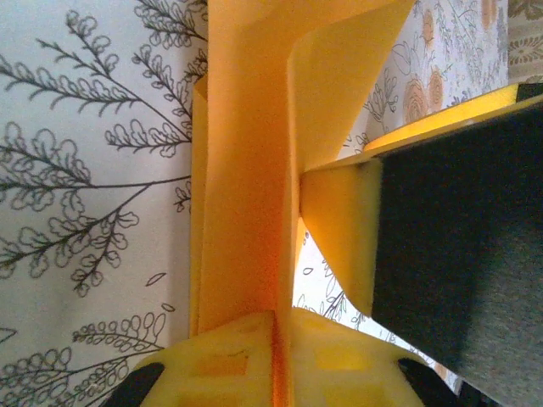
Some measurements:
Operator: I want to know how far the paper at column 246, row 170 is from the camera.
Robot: I'd say 3.5 in.
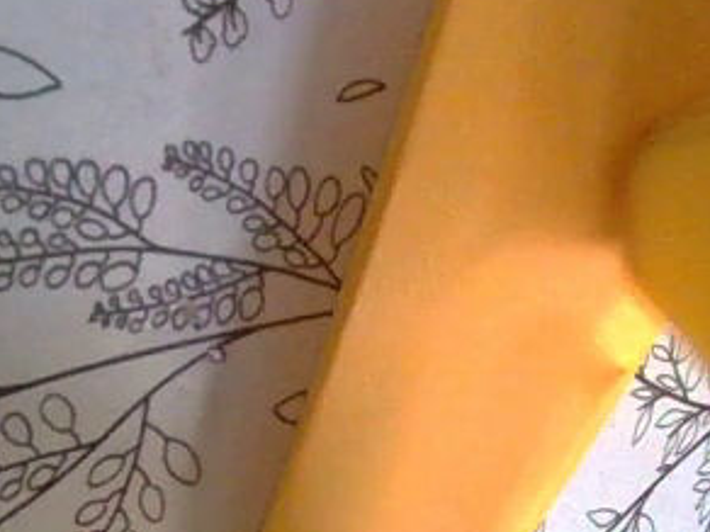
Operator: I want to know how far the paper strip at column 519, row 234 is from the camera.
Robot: I'd say 3.6 in.
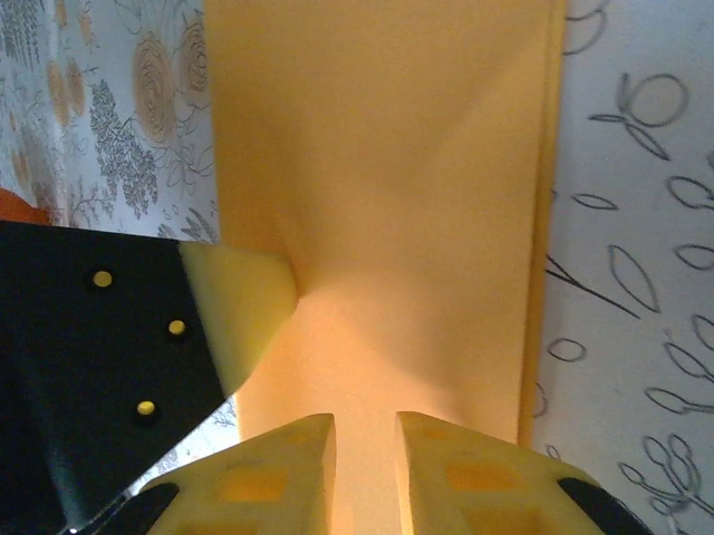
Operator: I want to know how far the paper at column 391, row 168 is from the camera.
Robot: I'd say 3.8 in.
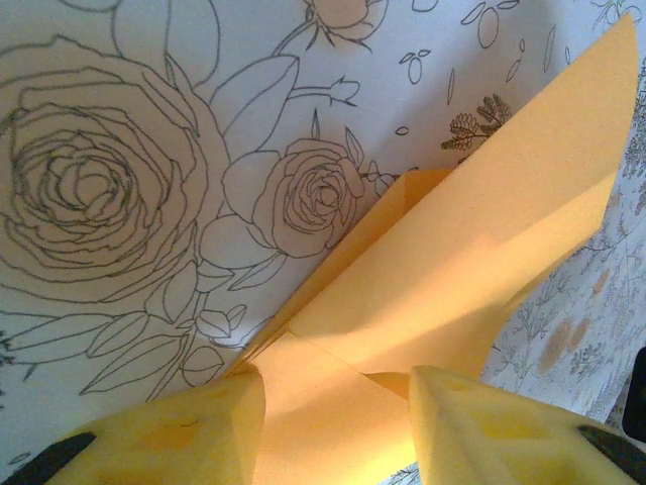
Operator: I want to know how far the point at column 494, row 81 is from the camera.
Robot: I'd say 4.3 in.
